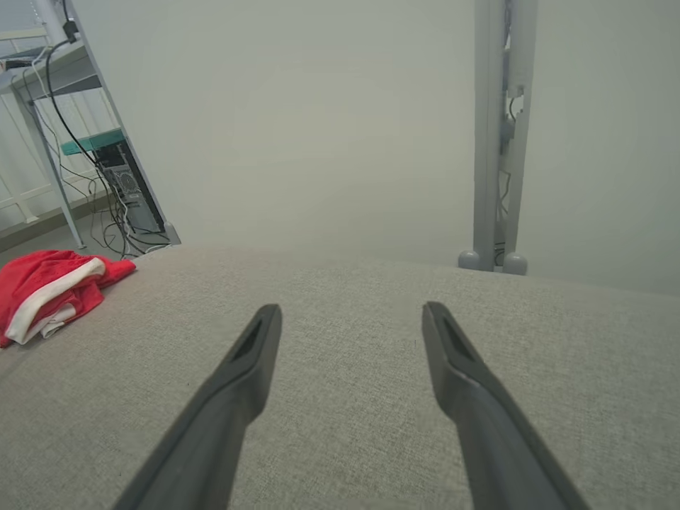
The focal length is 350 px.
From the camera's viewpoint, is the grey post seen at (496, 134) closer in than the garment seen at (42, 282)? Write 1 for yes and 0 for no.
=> 0
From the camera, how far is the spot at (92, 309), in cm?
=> Roughly 41.9 cm from the viewpoint.
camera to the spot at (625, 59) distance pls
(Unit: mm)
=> About 420 mm.
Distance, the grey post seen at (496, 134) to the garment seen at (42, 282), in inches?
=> Around 24.7 in, point to point.
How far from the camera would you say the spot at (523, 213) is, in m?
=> The camera is 0.575 m from the spot at (523, 213).
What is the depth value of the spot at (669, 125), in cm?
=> Somewhere near 42.1 cm.
